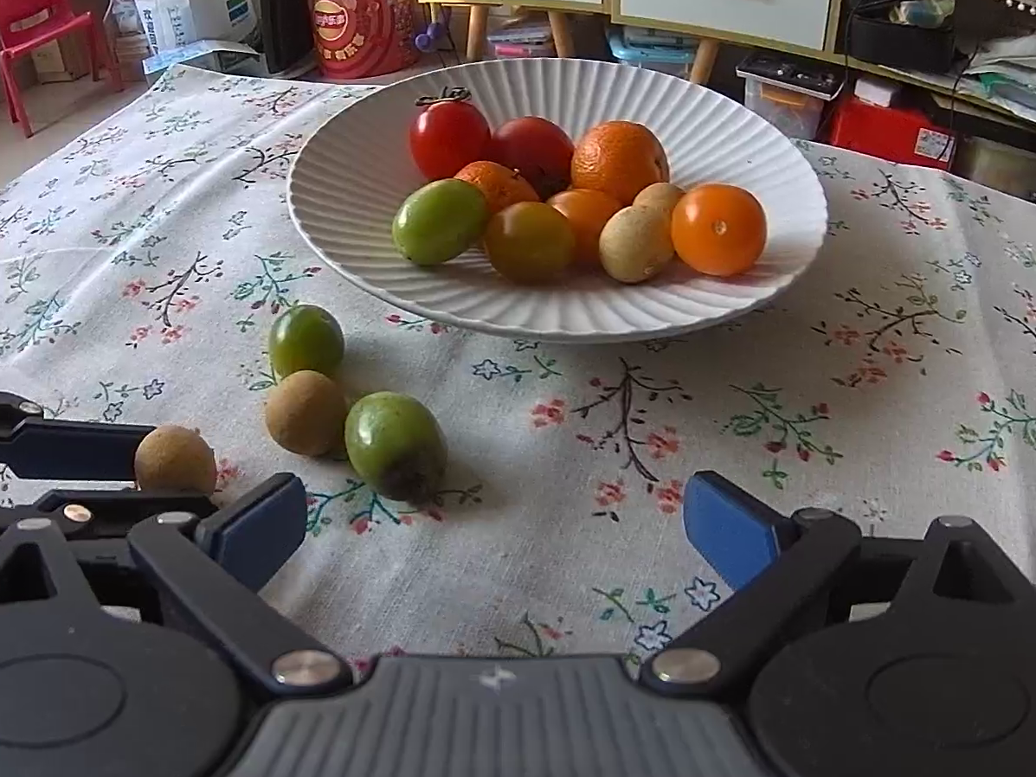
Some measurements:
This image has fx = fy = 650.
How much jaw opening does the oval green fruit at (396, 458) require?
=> Approximately 2.7 centimeters.
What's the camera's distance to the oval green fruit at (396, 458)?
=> Approximately 16.5 centimeters.
